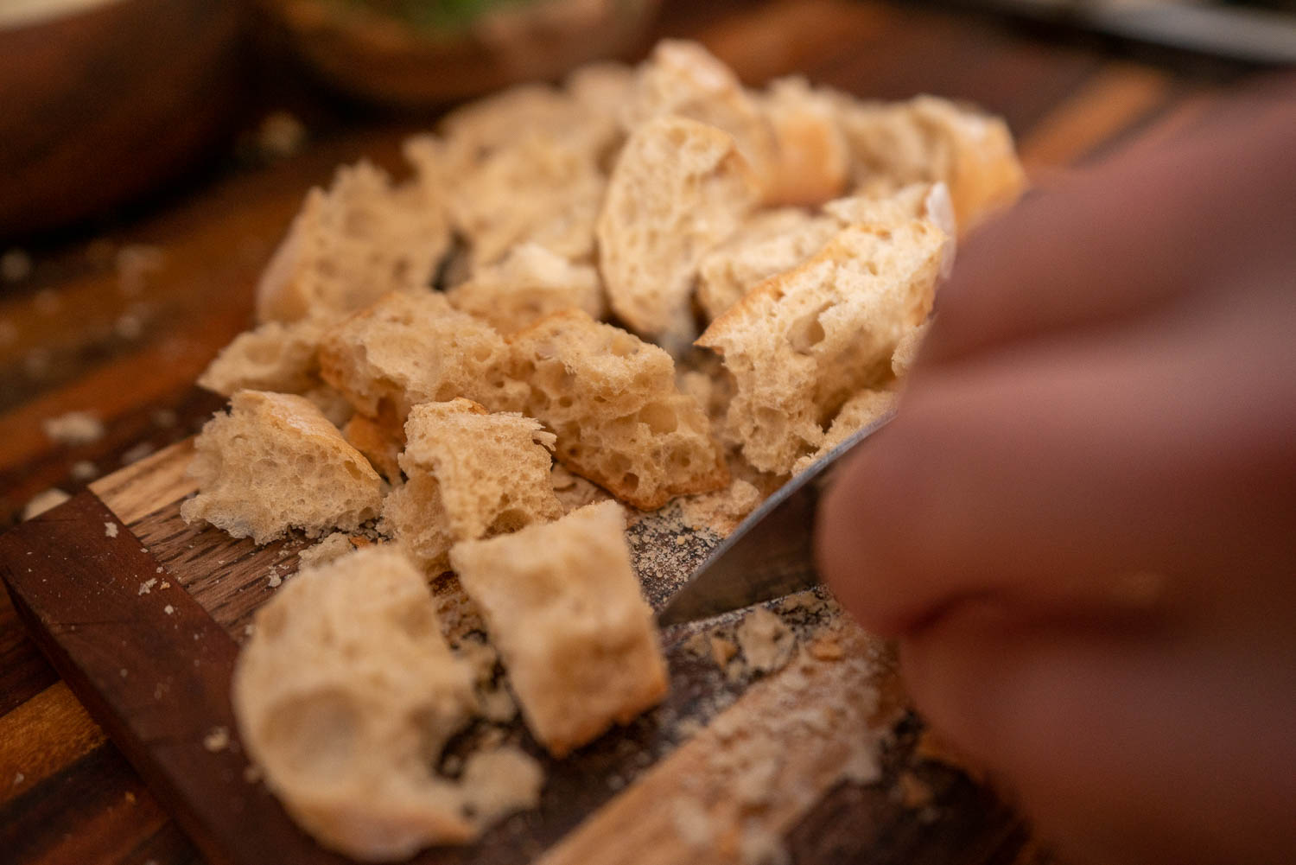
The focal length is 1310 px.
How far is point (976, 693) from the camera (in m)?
0.16
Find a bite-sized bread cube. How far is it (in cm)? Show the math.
Position in the image: (822, 333)
Opposite edges: (731, 435), (923, 219)
Apparent size = √((923 − 731)² + (435 − 219)²) = 289 px
True size ≈ 4.6 cm
Distance from the camera = focal length × true size / apparent size = 1310 × 4.6 / 289 = 20.9 cm
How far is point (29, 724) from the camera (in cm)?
19.7
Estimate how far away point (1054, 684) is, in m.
0.15
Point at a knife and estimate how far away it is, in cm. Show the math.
Position in the image: (764, 546)
Opposite edges: (663, 626), (893, 411)
Apparent size = √((893 − 663)² + (626 − 411)²) = 315 px
True size ≈ 4.5 cm
Distance from the camera = focal length × true size / apparent size = 1310 × 4.5 / 315 = 18.7 cm
